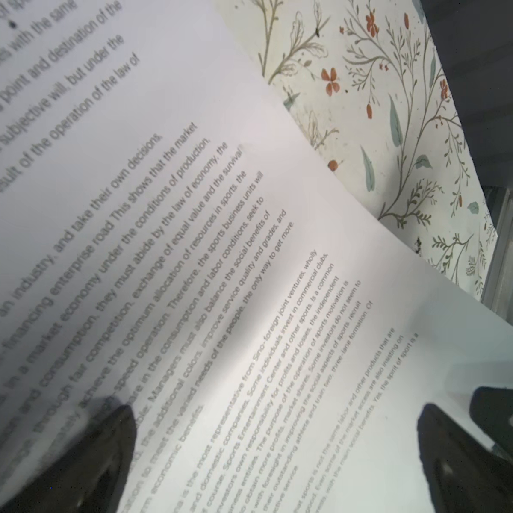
Prompt: What is the remaining forward travel for the fingers to reach the printed page? (in cm) Answer in JSON.
Response: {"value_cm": 2.6}

Prompt: Need the left-right offset of the printed page wrt the fingertips. (in cm) Answer in JSON. Positive means right.
Response: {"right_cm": -5.0}

Prompt: Gripper-frame vertical error to the printed page? (in cm) Answer in JSON. Use signs: + is down.
Response: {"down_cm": -4.9}

